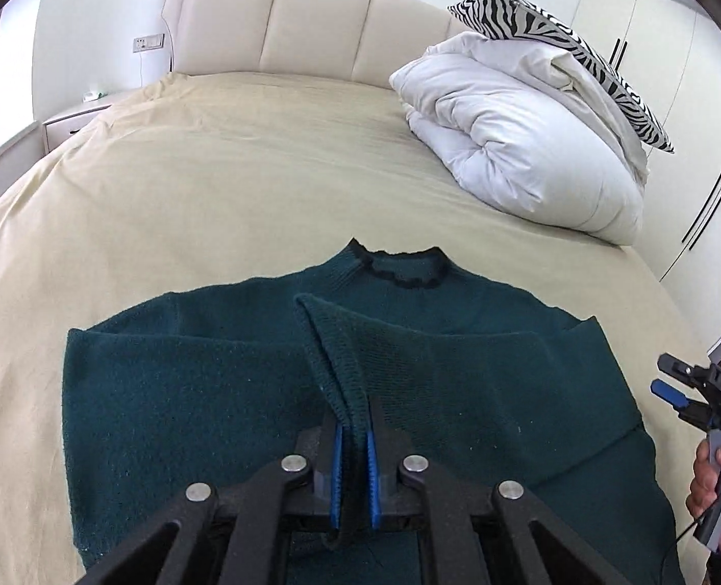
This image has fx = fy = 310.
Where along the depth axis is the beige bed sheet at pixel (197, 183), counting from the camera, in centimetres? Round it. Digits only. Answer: 31
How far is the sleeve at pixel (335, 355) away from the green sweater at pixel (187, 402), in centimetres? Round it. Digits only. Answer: 9
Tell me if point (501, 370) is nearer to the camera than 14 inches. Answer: yep
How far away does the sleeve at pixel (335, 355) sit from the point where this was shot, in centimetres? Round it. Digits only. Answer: 12
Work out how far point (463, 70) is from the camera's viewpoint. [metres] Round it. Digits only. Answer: 0.48
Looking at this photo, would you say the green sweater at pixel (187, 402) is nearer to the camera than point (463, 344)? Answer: yep
